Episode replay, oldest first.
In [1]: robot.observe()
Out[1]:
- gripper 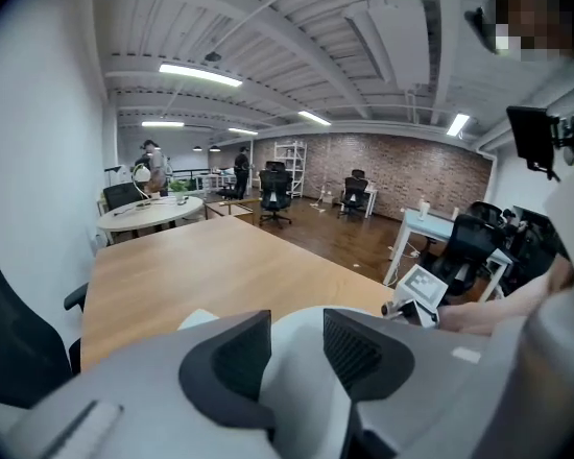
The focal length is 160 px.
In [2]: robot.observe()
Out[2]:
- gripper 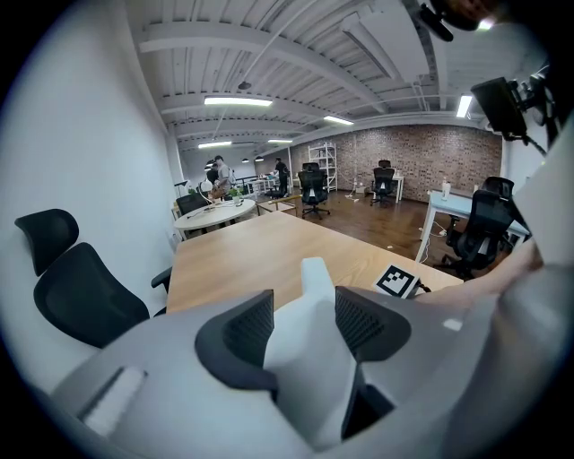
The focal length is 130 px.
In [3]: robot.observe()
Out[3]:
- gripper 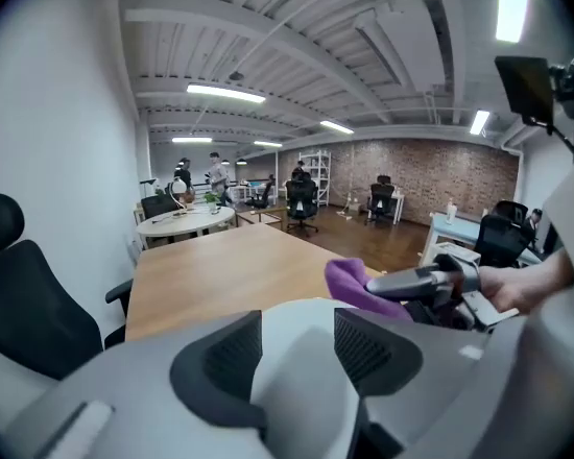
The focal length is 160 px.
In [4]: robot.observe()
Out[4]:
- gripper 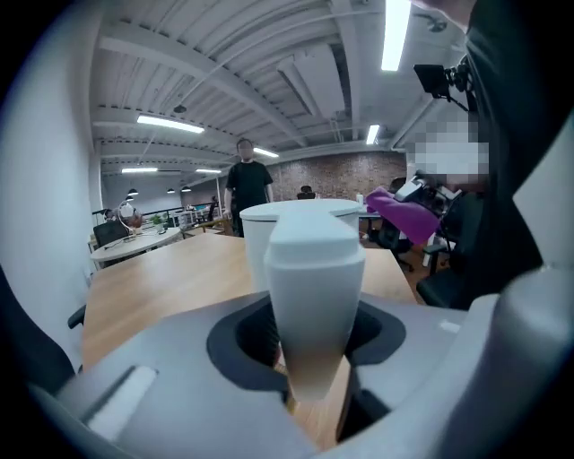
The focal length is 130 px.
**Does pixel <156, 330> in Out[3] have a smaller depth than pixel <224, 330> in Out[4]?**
no

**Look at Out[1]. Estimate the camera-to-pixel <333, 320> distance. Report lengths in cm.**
9.0

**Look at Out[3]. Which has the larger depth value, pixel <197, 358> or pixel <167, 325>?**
pixel <167, 325>

